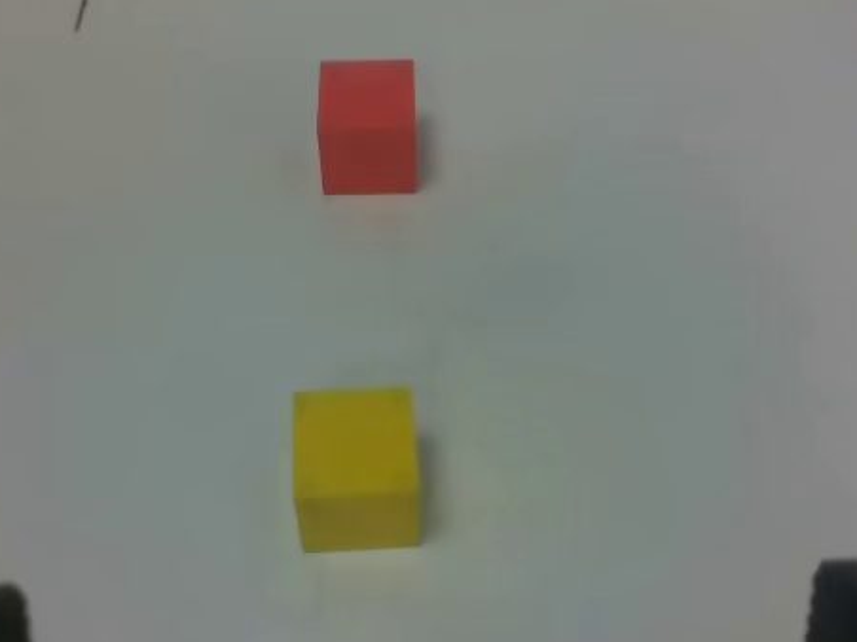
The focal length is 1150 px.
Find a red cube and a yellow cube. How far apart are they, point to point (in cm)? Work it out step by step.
Red cube: pixel (366, 124), depth ≈ 46.5 cm
Yellow cube: pixel (357, 470), depth ≈ 37.2 cm
Difference in the image plane ≈ 13.0 cm
Depth difference = 46.5 - 37.2 = 9.3 cm
Straight-line distance = √(difference in the image plane² + depth difference²) = √(13.0² + 9.3²) = 16.0 cm
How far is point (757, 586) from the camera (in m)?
0.382
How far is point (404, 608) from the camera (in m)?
0.382
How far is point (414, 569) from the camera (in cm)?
39.0
